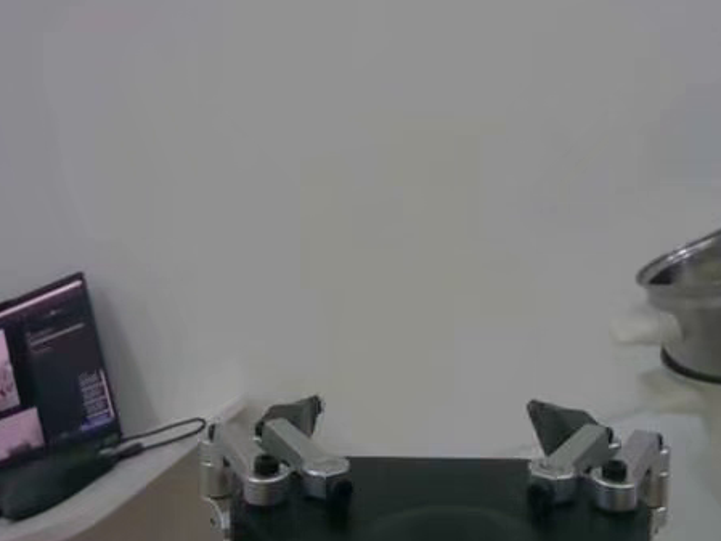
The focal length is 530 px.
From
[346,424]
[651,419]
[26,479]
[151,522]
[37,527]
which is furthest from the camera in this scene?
[151,522]

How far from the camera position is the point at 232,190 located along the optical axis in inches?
31.32

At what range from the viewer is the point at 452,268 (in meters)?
0.727

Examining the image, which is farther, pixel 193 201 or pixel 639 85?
pixel 193 201

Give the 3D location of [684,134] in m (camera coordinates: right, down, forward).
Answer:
(0.421, -0.177, 0.650)

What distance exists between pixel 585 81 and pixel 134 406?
32.13 inches

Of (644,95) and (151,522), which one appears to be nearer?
(644,95)

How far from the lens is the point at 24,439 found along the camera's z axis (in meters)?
0.848

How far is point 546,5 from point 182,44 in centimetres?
52.3

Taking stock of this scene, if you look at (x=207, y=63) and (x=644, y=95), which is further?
(x=207, y=63)

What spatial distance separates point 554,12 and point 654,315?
0.476 meters

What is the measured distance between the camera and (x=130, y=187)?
83.3 cm

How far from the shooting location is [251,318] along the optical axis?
31.43 inches

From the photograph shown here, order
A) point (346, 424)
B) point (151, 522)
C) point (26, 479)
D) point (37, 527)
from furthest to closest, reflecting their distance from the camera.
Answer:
point (151, 522)
point (346, 424)
point (26, 479)
point (37, 527)

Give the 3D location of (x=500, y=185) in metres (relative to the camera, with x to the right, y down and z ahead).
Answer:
(0.191, -0.115, 0.707)

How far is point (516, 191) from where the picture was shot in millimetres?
702

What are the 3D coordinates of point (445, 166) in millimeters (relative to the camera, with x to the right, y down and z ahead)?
(118, -143, 722)

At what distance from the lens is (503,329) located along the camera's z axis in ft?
2.348

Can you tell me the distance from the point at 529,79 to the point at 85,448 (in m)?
0.825

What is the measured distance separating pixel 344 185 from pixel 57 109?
475mm

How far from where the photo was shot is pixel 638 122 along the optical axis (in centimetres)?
66.2

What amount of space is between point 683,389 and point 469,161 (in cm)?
41.8

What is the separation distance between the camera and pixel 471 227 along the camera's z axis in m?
0.718
